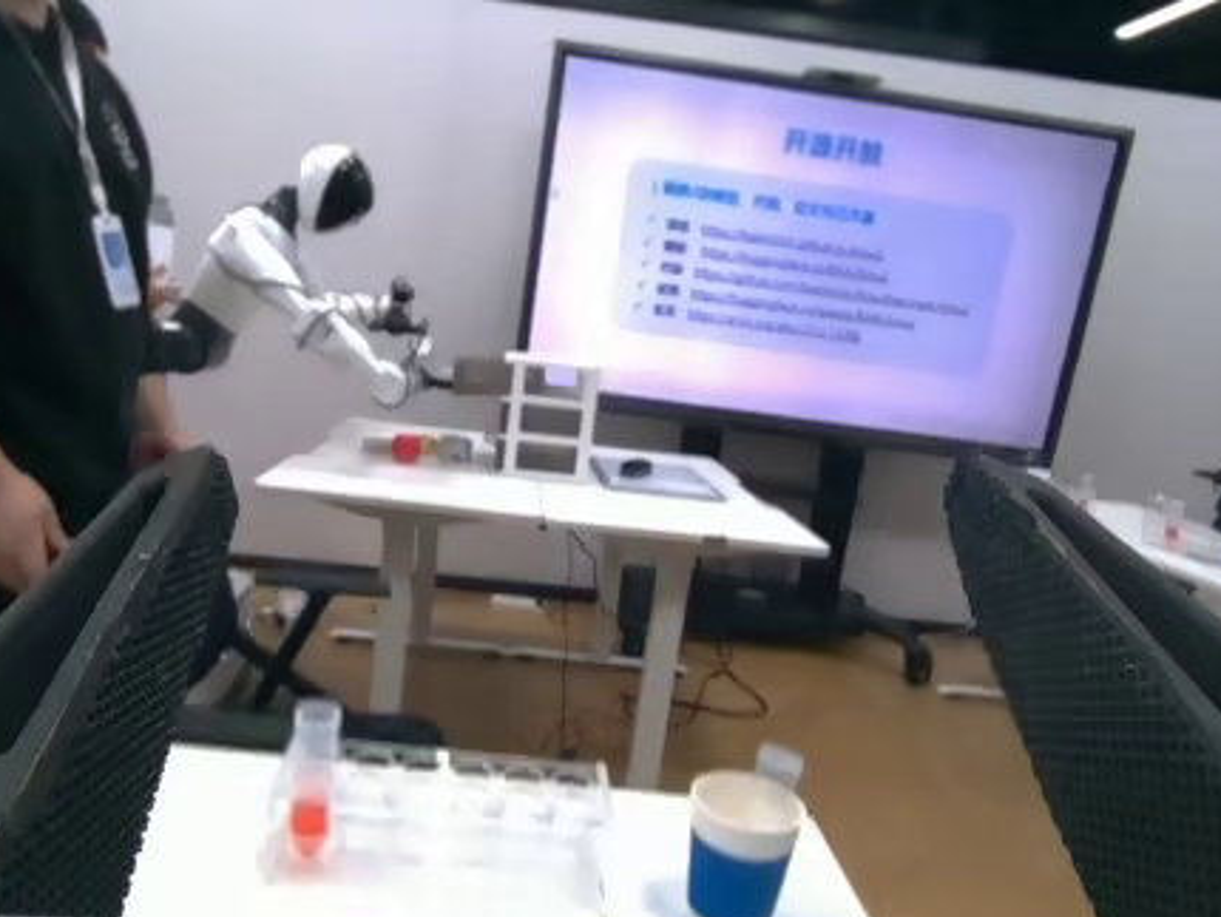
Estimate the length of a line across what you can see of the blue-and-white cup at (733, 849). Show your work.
Actual span ≈ 6.5 cm
Endpoints: (692, 848), (791, 852)
Span in pixels = √((791 - 692)² + (852 - 848)²) = 99 px
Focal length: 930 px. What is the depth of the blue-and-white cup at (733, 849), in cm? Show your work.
Depth = focal length · actual span / span in pixels = 930 · 6.5 / 99 = 61.1 cm
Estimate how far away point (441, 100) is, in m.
3.087
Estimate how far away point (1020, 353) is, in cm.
308.3
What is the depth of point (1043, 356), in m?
3.082
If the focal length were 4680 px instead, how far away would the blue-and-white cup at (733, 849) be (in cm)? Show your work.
Depth = focal length · actual span / span in pixels = 4680 · 6.5 / 99 = 307.3 cm
